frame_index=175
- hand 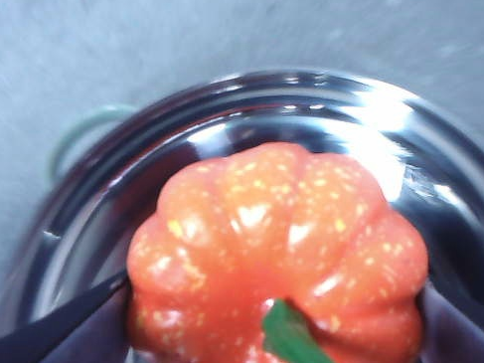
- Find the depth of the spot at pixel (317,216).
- 0.098 m
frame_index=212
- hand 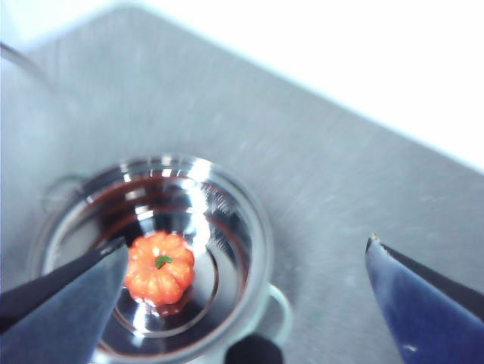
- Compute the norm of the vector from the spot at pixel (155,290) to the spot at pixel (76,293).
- 0.279 m
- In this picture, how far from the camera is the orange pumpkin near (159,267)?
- 0.358 m
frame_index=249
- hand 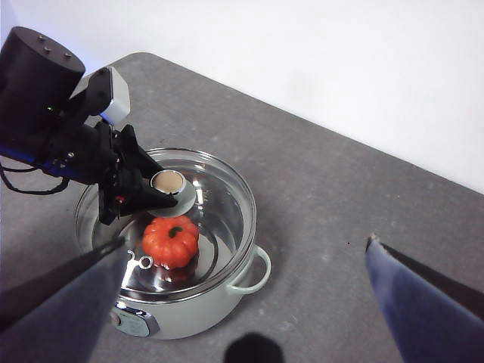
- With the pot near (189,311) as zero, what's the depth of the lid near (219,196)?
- 0.127 m
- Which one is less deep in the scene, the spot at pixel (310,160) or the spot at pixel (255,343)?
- the spot at pixel (255,343)
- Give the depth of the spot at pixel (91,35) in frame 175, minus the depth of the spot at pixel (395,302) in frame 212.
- 0.381 m
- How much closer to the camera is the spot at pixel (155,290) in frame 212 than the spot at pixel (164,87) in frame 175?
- 0.080 m
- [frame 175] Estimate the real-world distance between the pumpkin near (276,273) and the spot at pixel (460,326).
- 0.038 m
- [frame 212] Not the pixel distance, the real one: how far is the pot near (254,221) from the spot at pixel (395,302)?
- 0.274 m
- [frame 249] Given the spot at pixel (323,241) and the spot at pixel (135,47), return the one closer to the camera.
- the spot at pixel (323,241)
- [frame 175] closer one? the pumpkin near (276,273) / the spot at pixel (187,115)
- the pumpkin near (276,273)
